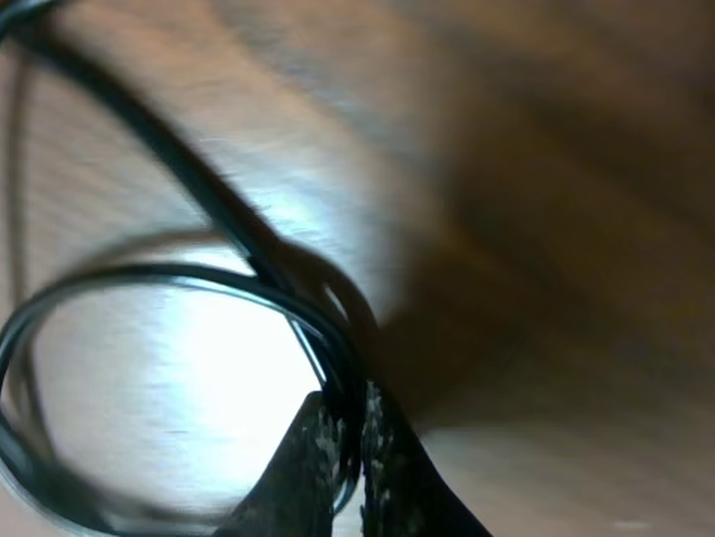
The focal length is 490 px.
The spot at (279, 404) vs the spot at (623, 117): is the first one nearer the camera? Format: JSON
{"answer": false}
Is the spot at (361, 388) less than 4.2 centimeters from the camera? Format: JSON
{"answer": false}
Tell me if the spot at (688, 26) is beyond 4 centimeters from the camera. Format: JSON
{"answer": true}
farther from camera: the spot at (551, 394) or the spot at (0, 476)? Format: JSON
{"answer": "spot at (0, 476)"}
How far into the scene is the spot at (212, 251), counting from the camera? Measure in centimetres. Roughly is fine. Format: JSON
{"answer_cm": 9}
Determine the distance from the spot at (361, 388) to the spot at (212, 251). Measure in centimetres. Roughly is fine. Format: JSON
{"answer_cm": 4}
